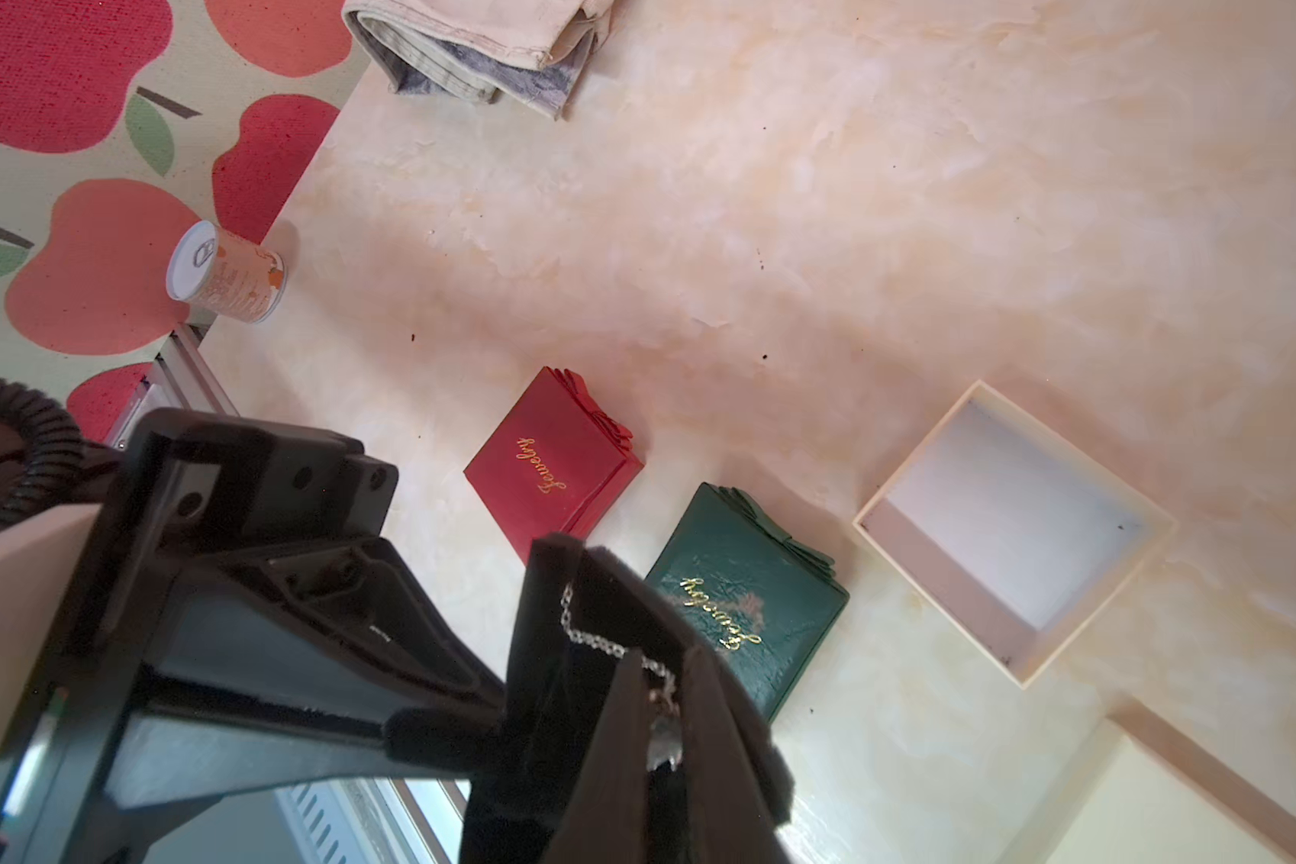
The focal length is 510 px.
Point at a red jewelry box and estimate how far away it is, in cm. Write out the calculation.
Pixel: (551, 471)
Edge pixels: (502, 530), (599, 409)
Size in pixels = √((599 - 502)² + (530 - 409)²) = 155 px
True size ≈ 8.8 cm
Distance = focal length × true size / size in pixels = 510 × 8.8 / 155 = 29.0 cm
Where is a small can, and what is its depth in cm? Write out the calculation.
Pixel: (225, 274)
Edge pixels: (211, 309), (244, 238)
Size in pixels = √((244 - 211)² + (309 - 238)²) = 78 px
True size ≈ 6.9 cm
Distance = focal length × true size / size in pixels = 510 × 6.9 / 78 = 45.1 cm
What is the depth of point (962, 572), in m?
0.242
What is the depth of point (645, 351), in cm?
33.6
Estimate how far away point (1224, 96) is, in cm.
24.6
